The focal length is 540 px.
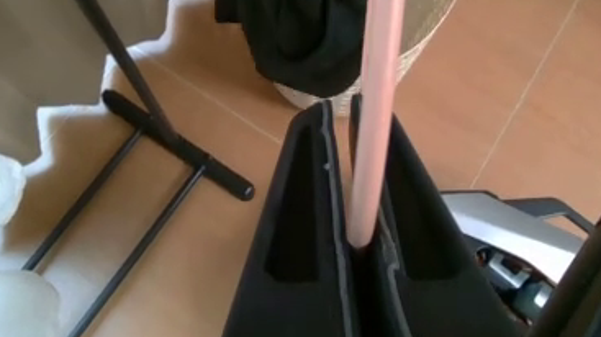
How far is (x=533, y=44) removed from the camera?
4.289 feet

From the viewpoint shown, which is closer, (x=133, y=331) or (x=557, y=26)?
(x=133, y=331)

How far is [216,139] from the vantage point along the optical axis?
3.953 ft

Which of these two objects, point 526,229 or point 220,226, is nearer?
point 526,229

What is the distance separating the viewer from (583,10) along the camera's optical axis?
4.392 feet

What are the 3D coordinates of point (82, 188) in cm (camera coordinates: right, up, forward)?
(-47.7, -4.4, 117.6)

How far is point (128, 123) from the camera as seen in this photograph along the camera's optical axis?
121.9cm

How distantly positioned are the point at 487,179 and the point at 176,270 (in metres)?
0.713

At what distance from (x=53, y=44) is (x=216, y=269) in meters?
0.544

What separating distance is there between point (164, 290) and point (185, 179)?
24.0 cm

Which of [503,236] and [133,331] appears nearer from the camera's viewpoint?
[503,236]

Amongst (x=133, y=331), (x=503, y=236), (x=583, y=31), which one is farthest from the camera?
(x=583, y=31)

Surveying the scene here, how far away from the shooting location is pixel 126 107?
1.200 meters

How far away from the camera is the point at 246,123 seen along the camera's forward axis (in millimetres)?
1218

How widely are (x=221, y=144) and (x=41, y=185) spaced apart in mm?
402

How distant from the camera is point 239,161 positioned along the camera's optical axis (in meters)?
1.193

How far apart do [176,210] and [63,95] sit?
34.8 cm

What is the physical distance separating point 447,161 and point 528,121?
222 millimetres

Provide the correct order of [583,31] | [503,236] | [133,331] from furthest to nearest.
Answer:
[583,31] → [133,331] → [503,236]

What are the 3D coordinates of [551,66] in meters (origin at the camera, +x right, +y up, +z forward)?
(0.611, 0.251, 1.293)

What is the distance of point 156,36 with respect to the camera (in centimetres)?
124.7

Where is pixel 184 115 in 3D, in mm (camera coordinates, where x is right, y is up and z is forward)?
(-265, 122, 1218)

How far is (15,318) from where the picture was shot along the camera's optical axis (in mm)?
704
